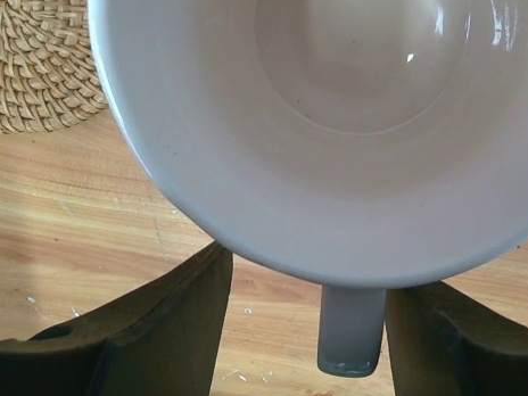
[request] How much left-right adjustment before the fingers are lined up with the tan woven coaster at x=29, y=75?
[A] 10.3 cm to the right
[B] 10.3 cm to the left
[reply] [B] 10.3 cm to the left
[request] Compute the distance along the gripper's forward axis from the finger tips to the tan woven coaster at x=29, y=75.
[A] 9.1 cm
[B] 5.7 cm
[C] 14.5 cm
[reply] [B] 5.7 cm
